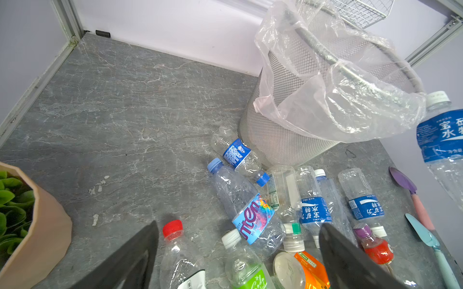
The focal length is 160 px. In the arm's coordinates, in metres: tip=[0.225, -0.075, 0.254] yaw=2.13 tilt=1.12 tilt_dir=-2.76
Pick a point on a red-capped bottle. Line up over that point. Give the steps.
Red-capped bottle: pixel (175, 249)
Where the gripper would land: (188, 256)
Error right in the image ~ -0.020 m
Error up in the image ~ 0.009 m
Image right, in the arm's axes = (cos(yaw), sin(yaw)) = (cos(2.13), sin(2.13)) = (-0.531, 0.848)
Image up, in the arm's axes = (-sin(yaw), cos(yaw)) = (-0.848, -0.531)
Move = error right * image right + error up * image up = -0.020 * (-0.531, 0.848) + 0.009 * (-0.848, -0.531) = (0.003, -0.022) m
Goal = tip + move = (0.225, -0.075) + (0.003, -0.022) = (0.228, -0.097) m
Length of the move = sqrt(0.003**2 + (-0.022)**2) = 0.022 m
Already lined up (within 0.02 m)? 0.022 >= 0.02, so no
